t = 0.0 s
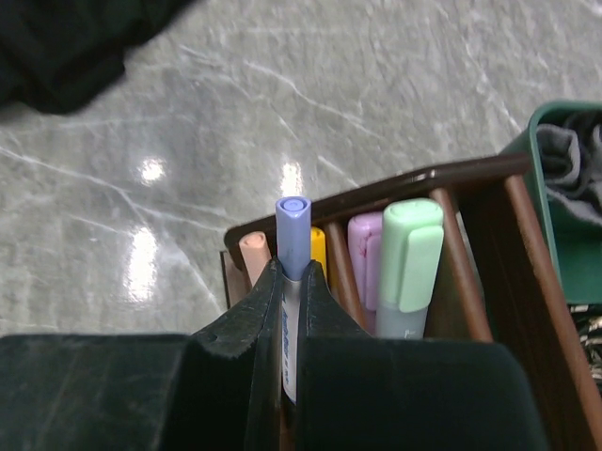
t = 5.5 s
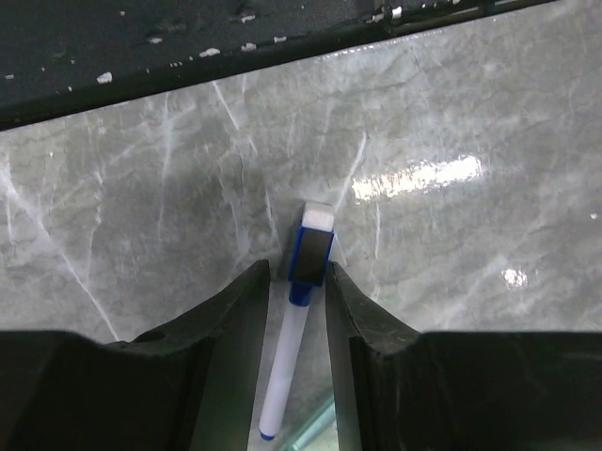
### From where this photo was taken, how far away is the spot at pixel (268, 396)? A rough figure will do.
0.17m.

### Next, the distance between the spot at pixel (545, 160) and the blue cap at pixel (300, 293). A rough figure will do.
0.11m.

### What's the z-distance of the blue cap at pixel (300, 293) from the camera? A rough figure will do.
0.15m.

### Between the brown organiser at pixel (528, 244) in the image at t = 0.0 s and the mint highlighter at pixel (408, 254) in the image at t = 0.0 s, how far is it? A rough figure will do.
0.05m.

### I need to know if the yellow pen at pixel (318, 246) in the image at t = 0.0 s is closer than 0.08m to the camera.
No.

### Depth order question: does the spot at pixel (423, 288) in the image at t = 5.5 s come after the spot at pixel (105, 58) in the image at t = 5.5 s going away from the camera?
Yes.

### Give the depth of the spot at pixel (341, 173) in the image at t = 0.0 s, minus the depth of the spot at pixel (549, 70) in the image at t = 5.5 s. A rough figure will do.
0.16m.

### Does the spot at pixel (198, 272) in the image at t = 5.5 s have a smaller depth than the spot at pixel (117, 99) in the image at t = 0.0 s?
Yes.

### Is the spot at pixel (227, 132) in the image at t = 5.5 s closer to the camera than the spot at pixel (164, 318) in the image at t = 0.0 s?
Yes.

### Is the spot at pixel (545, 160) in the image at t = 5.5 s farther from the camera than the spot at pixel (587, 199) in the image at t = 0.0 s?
No.

